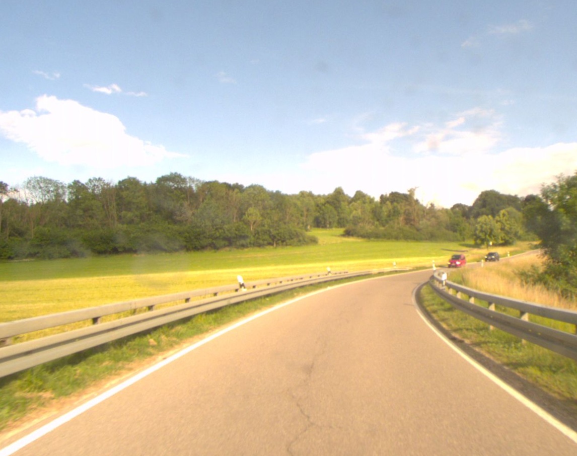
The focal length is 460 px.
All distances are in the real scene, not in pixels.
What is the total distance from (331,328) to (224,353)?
11.2 feet

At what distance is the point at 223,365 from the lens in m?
7.64

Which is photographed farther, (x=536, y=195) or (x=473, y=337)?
(x=536, y=195)

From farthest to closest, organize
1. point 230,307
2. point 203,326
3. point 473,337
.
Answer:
point 230,307
point 203,326
point 473,337

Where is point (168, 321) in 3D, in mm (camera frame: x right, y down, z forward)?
(-2435, 1969, 9648)

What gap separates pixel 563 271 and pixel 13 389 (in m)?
22.7

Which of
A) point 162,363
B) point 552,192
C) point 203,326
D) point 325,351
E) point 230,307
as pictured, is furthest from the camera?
point 552,192

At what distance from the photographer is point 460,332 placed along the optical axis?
32.9 feet

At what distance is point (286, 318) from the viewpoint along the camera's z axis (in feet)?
45.5

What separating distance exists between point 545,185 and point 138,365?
2356 centimetres

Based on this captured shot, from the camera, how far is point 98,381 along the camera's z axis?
6.50 metres

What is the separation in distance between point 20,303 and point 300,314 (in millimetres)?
53610

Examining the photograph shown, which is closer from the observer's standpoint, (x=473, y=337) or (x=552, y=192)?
(x=473, y=337)

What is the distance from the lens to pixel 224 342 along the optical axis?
984 cm

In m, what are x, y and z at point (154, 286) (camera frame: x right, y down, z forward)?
(-20.07, 9.14, 71.72)

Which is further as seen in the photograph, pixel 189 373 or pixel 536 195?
pixel 536 195

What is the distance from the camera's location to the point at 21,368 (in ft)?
18.0

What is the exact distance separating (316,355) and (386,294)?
50.0ft

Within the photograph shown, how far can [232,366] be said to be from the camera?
7530 millimetres

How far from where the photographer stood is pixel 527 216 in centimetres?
2370

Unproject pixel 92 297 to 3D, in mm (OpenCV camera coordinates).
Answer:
(-24771, 9197, 61189)

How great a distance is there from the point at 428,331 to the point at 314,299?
31.2 feet

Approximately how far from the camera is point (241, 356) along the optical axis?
836cm
